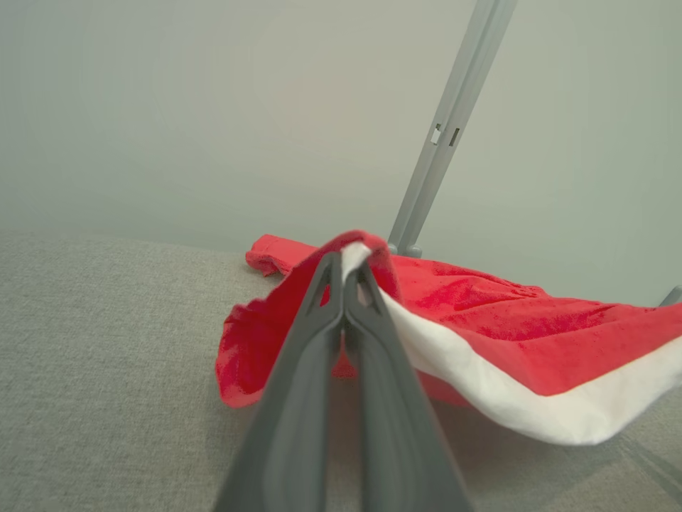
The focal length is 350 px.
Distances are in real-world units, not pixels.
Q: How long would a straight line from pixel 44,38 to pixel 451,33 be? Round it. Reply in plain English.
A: A straight line from pixel 44,38 to pixel 451,33 would be 58 cm long.
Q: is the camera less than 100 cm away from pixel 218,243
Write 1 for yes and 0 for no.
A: 1
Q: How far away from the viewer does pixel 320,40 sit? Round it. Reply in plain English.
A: Pixel 320,40 is at a depth of 49 cm.
